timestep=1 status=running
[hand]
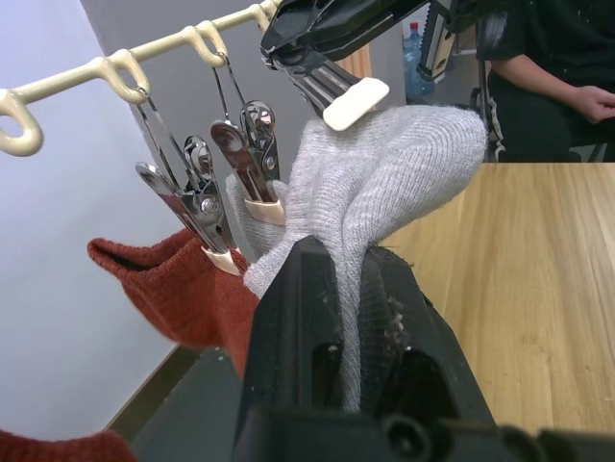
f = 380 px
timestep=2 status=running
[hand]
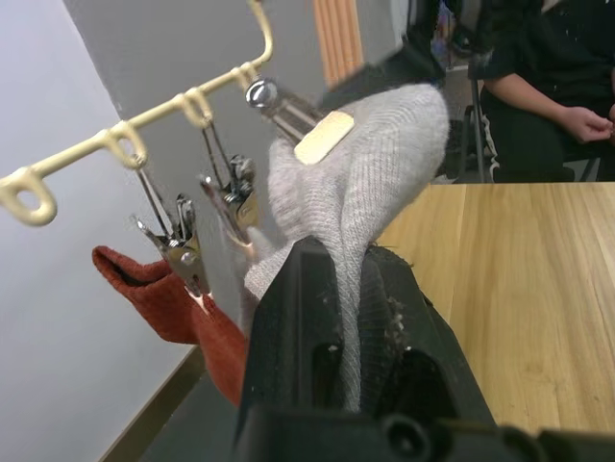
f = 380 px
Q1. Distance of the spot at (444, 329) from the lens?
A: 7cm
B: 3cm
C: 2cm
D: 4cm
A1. A

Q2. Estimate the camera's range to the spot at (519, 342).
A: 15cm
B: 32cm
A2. B

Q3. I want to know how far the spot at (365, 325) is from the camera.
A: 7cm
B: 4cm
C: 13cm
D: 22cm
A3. A

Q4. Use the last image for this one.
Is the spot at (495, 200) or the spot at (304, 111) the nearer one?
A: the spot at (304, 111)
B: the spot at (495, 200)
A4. A

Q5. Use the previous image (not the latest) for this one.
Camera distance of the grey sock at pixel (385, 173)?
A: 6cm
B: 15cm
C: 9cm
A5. C

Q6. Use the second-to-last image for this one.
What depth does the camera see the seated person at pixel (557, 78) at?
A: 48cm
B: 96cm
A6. B

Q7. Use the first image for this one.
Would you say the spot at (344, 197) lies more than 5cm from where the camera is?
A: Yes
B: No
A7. A

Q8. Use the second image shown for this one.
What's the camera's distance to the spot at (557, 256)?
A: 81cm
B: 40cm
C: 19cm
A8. B

